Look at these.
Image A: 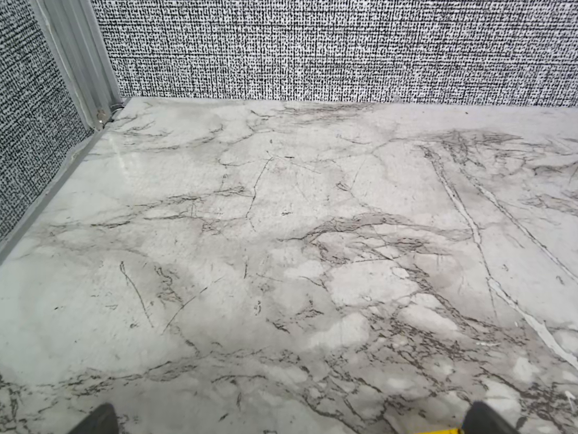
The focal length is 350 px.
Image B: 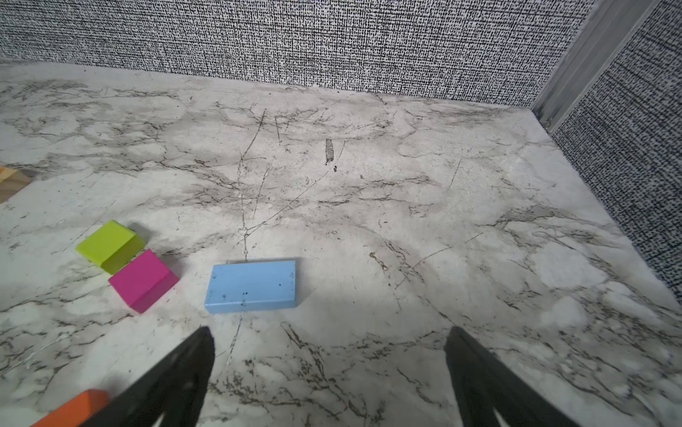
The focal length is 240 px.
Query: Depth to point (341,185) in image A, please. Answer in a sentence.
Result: Point (341,185) in image A appears at a camera distance of 309 mm.
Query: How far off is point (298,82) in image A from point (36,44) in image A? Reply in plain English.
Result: Straight-line distance, point (36,44) in image A to point (298,82) in image A: 293 mm.
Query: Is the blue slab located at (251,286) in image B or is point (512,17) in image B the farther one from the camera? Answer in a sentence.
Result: Between the blue slab located at (251,286) in image B and point (512,17) in image B, the more distant from the lens is point (512,17) in image B.
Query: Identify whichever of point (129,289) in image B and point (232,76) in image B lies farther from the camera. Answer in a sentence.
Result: Of point (129,289) in image B and point (232,76) in image B, the one farther from the camera is point (232,76) in image B.
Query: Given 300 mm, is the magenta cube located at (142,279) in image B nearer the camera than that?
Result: yes
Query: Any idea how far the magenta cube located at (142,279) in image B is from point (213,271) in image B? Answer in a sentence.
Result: Taking depth into account, the magenta cube located at (142,279) in image B and point (213,271) in image B are 48 mm apart.
